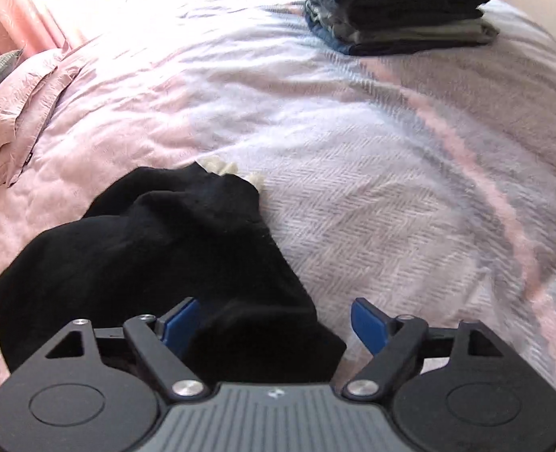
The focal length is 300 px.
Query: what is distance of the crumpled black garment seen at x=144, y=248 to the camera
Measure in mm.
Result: 234
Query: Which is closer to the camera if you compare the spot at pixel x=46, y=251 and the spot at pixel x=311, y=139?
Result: spot at pixel x=46, y=251
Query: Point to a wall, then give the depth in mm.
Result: wall not visible
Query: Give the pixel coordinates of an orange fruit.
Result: not in view
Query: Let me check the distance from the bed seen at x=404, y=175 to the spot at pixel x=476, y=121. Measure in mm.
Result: 161
